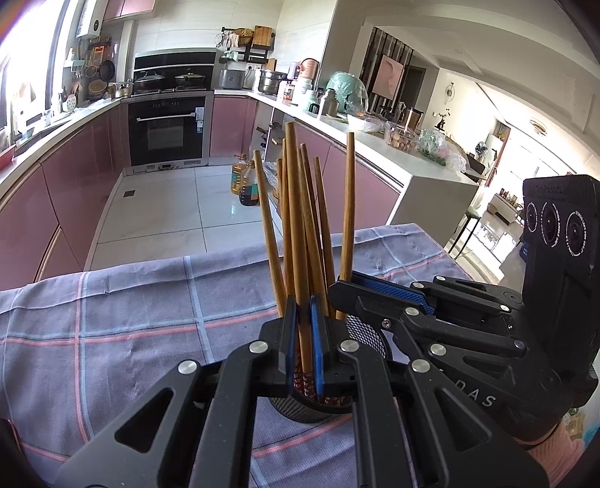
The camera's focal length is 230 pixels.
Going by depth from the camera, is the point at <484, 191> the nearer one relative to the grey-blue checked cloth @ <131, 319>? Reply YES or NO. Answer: NO.
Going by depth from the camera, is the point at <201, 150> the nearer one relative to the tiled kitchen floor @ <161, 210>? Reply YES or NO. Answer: NO.
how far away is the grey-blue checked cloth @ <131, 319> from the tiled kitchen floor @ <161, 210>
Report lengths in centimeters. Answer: 157.4 centimeters or so.
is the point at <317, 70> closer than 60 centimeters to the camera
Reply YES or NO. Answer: NO.
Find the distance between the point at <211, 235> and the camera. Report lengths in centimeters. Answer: I'd estimate 142.8 centimeters.
